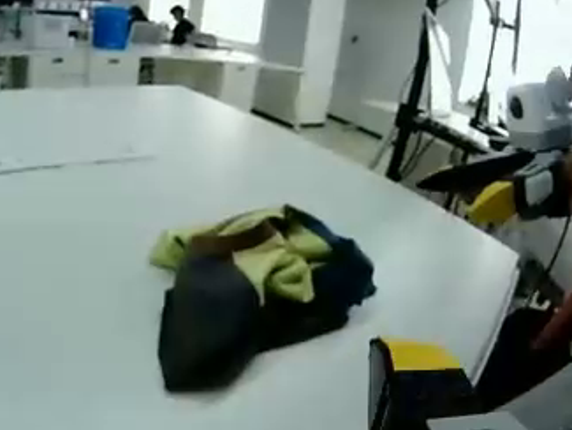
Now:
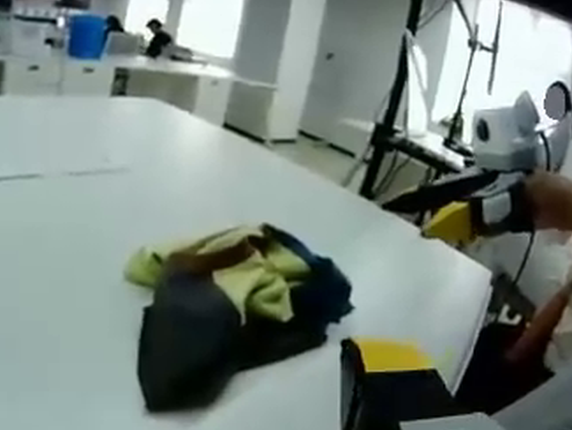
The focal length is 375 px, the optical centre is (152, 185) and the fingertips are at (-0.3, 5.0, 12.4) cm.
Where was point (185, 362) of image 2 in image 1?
[205, 344]
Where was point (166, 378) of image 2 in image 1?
[186, 359]
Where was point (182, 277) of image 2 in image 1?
[203, 260]
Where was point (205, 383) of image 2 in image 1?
[224, 364]
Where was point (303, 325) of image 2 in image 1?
[325, 306]
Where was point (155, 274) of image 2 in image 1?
[177, 257]
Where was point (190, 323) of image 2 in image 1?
[211, 305]
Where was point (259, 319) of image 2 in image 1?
[279, 300]
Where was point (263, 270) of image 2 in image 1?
[283, 251]
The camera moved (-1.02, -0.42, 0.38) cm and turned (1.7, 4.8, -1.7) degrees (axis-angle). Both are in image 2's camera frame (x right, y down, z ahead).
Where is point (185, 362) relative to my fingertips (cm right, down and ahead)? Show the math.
In image 1: (205, 344)
Lens distortion: noticeable, but triangulation still works here
Without the rotation = (205, 344) rotated by (-1.7, -4.8, 1.7) degrees = (169, 357)
Disparity in x = 169 - 185 = -16 px
Pixels from centre = 169 - 152 = 17 px
Depth = (focal length · move right - pixels from centre · move ahead) / disparity = (375 · (-1.02) - 17 · 0.38) / (-16) = (-382.5 - 6.46) / (-16) = -388.96 / (-16) = 24.3 cm
Right of the camera ≈ 2.3 cm
Down from the camera ≈ 12.5 cm
Offset = (right, down, depth) - fingertips = (2.3, 12.5, 24.3) - (-0.3, 5.0, 12.4) = (2.6, 7.5, 11.9) cm
Between the fingers? no
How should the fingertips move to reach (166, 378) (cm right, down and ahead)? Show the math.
In image 1: (186, 359)
Lens distortion: too large to triangulate
Estimated depth ≈ 23.3 cm
Right of the camera ≈ 1.0 cm
Down from the camera ≈ 13.2 cm
Offset = (right, down, depth) - fingertips = (1.0, 13.2, 23.3) - (-0.3, 5.0, 12.4) = (1.3, 8.2, 10.9) cm
Between the fingers? no
